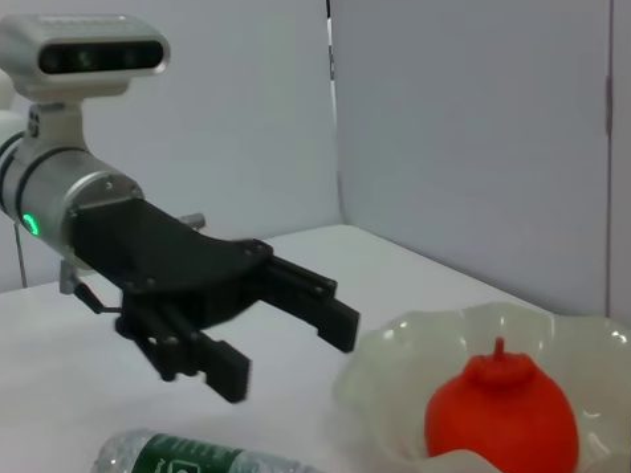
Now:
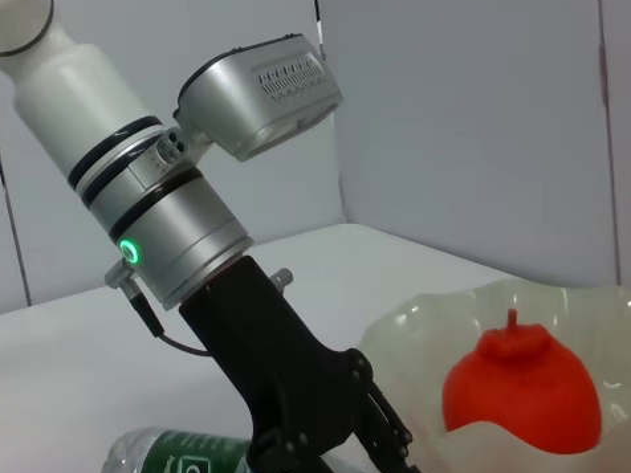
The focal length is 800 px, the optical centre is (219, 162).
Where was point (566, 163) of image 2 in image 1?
[564, 187]
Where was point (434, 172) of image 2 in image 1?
[432, 183]
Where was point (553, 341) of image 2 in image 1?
[537, 371]
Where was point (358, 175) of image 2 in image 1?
[357, 178]
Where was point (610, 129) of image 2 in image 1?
[610, 158]
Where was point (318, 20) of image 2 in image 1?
[329, 17]
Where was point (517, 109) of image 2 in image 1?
[520, 129]
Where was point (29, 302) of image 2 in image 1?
[24, 283]
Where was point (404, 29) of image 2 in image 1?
[414, 39]
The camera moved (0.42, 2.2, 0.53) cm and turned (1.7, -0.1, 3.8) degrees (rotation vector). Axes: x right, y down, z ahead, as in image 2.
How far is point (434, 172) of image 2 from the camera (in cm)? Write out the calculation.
Match in image 1: (432, 183)
Lens distortion: small
Corrected for the turn = (432, 183) rotated by (-1.7, 0.1, -3.8) degrees = (435, 193)
Parallax in y = 193 - 172 = 21 px
Pixels from centre = 193 - 162 = 31 px
Depth = (focal length · move down - pixels from centre · move ahead) / parallax = (800 · 2.2 - 31 · 0.53) / 21 = (1760 - 16.43) / 21 = 1743.57 / 21 = 83.0 cm
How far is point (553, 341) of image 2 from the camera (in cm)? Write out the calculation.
Match in image 1: (537, 371)
Lens distortion: small
Corrected for the turn = (537, 371) rotated by (-1.7, 0.1, -3.8) degrees = (555, 375)
Parallax in y = 375 - 341 = 34 px
Pixels from centre = 375 - 162 = 213 px
Depth = (focal length · move down - pixels from centre · move ahead) / parallax = (800 · 2.2 - 213 · 0.53) / 34 = (1760 - 112.89) / 34 = 1647.11 / 34 = 48.4 cm
